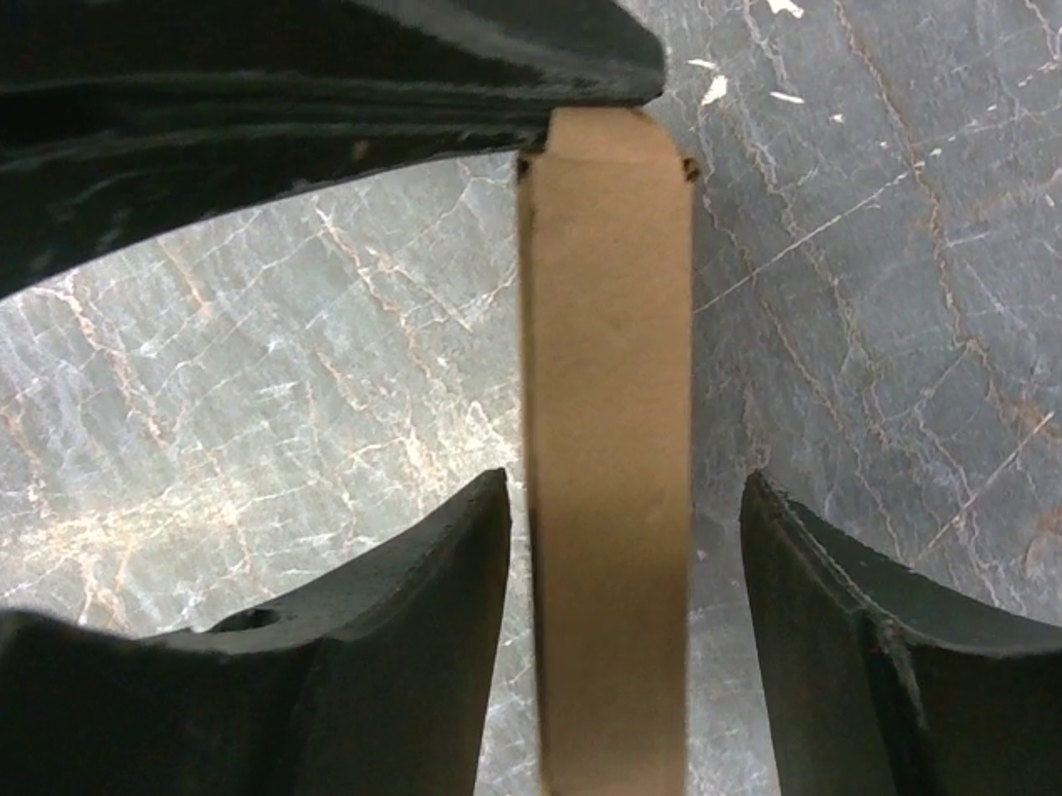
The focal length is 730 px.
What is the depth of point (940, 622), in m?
0.072
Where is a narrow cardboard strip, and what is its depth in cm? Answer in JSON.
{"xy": [602, 184], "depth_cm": 10.1}
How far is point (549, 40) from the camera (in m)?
0.087
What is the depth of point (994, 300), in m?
0.177
